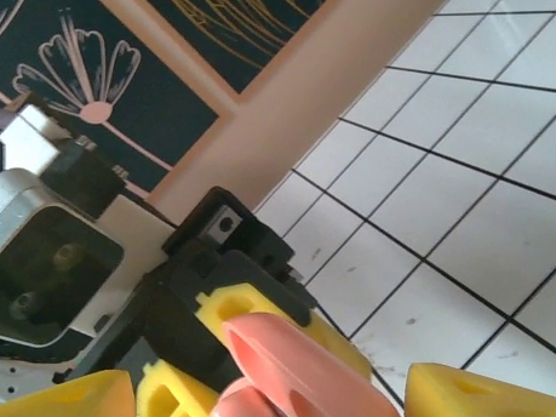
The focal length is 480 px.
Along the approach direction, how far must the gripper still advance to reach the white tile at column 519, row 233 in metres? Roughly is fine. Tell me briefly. Approx. 0.27 m.
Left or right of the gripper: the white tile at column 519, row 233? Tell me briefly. Right, judging by the image.
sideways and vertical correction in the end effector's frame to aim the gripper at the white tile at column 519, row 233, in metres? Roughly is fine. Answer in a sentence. The gripper should go 0.21 m right and 0.11 m down.
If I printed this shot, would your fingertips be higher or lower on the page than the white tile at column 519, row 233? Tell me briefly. In the shot, the fingertips appear lower than the white tile at column 519, row 233.
